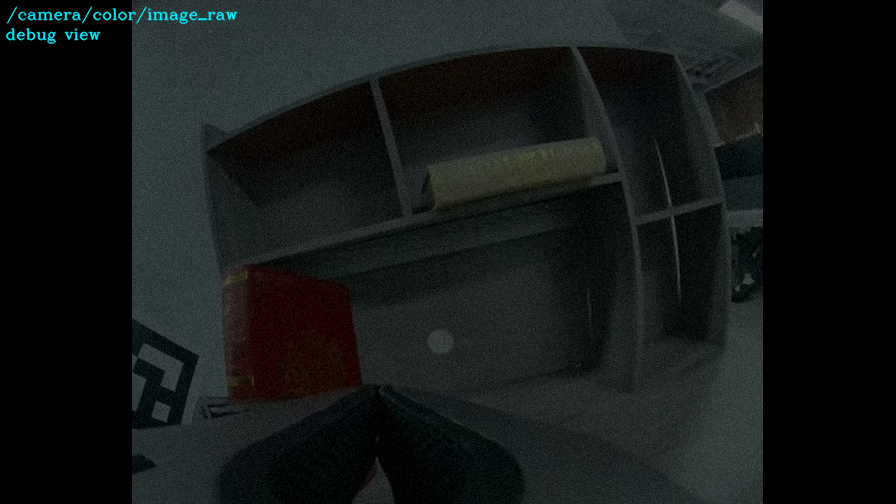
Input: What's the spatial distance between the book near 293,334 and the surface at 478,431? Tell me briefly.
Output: Around 21.6cm.
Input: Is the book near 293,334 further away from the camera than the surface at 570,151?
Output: no
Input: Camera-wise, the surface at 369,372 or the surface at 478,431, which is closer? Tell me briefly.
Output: Pretty sure it's the surface at 478,431.
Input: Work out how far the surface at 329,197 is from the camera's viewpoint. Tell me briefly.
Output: Estimated at 42.2cm.
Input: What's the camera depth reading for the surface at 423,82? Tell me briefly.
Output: About 33.7cm.
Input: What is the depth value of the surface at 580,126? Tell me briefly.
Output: Estimated at 37.2cm.
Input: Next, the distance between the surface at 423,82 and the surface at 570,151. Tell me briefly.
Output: Roughly 22.5cm.
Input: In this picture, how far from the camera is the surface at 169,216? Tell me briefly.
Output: Its depth is about 38.5cm.
